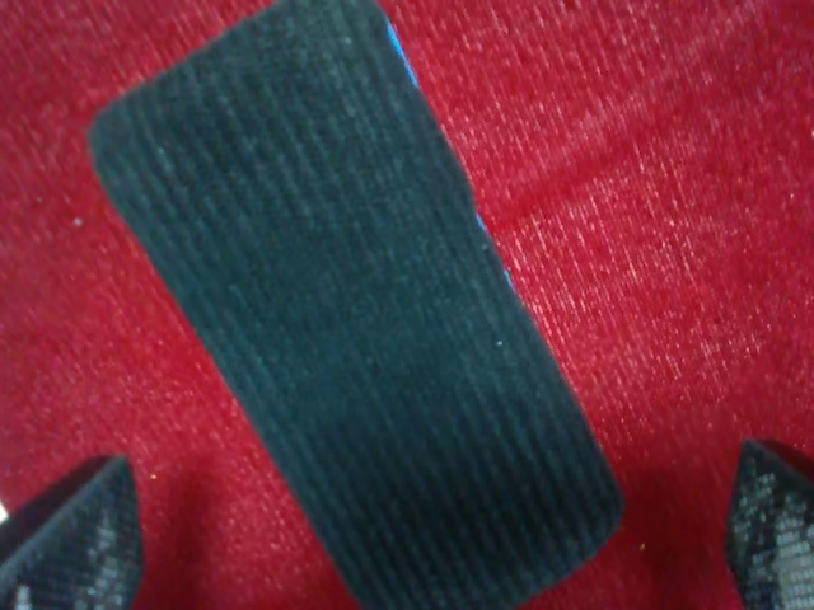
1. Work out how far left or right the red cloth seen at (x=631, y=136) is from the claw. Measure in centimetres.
3.9 cm to the right.
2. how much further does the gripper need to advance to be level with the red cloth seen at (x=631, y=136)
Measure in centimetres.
Around 4.9 cm.
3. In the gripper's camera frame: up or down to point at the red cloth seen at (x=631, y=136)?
Up.
